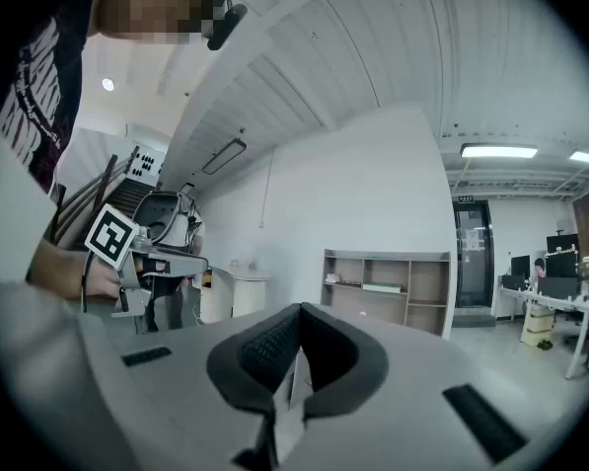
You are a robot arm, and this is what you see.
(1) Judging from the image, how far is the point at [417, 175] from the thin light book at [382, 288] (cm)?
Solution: ~89.6 centimetres
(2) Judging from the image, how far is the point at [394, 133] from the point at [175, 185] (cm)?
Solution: ~505.0 centimetres
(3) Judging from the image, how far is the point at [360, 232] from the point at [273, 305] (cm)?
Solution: ~116.6 centimetres
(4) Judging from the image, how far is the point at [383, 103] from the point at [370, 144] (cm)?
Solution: ~59.5 centimetres
